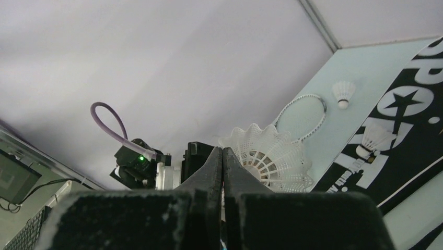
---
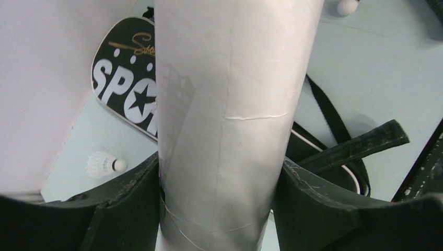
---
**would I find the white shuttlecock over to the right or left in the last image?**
left

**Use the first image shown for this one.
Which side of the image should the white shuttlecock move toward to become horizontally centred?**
left

